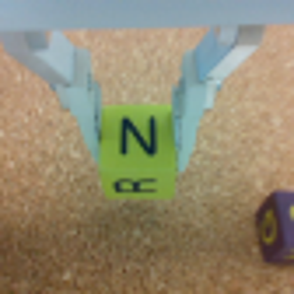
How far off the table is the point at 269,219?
It's 0.8 inches up.
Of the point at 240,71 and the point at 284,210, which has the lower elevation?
It's the point at 240,71.
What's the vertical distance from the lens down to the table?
It's 9.0 inches up.
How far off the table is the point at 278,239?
It's 1.1 inches up.
